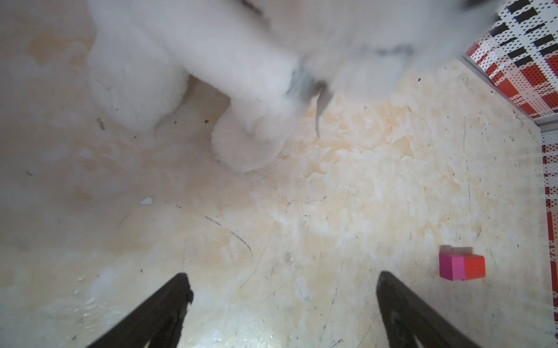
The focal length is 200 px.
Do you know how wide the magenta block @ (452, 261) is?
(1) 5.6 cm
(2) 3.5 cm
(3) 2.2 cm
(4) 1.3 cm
2
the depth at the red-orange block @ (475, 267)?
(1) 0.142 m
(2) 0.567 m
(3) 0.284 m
3
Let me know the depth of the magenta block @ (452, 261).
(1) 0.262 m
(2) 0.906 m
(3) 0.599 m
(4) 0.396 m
1
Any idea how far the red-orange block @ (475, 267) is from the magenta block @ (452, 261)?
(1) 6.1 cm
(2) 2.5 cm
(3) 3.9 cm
1
